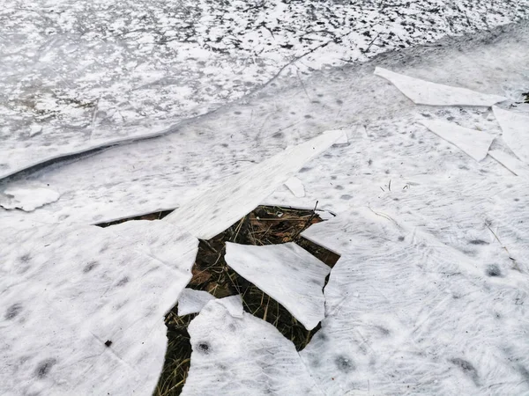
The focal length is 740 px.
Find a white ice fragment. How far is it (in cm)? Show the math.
Pixel: (245, 190)
Edge pixels: (182, 227), (340, 134)
Size in pixels = √((340 − 182)² + (227 − 134)²) = 183 px
Real size ≈ 42.0 cm
Distance = focal length × real size / size in pixels = 740 × 42.0 / 183 = 169.8 cm
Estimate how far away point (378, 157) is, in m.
1.954
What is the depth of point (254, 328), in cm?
145.0
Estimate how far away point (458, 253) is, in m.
1.593
